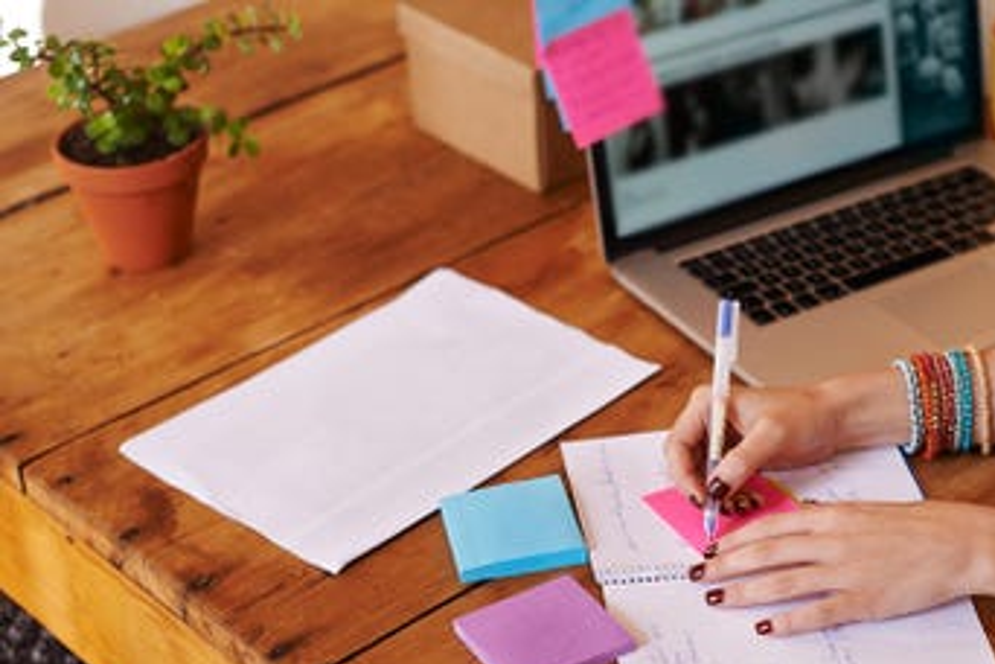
### So how long's the pen near (x=720, y=406)? Give it in metres.
Approximately 0.14 meters

### Grasp planning: width of the pen near (x=720, y=406)? Give it in metres.
Approximately 0.01 meters

### How distant is the pen near (x=720, y=406) from the spiral notebook near (x=725, y=647)? Give it in metres.
Approximately 0.18 meters

